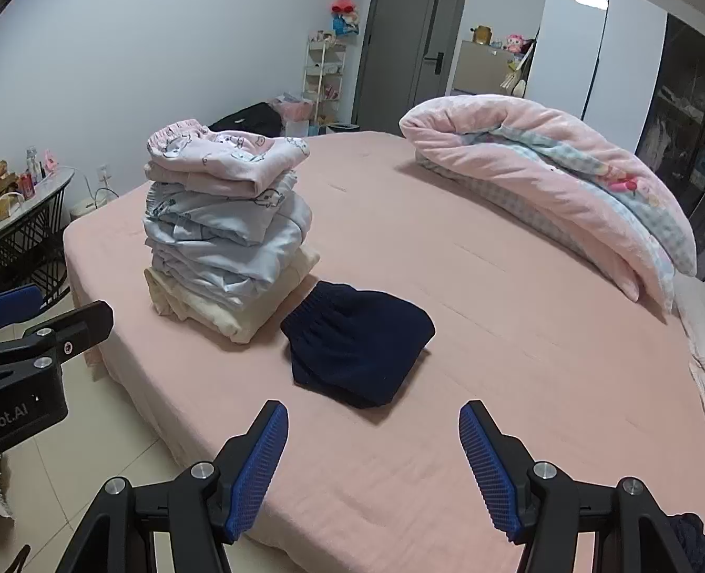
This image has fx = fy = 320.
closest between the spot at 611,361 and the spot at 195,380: the spot at 195,380
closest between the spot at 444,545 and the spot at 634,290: the spot at 444,545
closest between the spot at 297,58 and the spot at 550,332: the spot at 550,332
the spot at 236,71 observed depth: 1.93 m
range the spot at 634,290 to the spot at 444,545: 0.77 m
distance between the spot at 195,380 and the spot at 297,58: 2.86 m
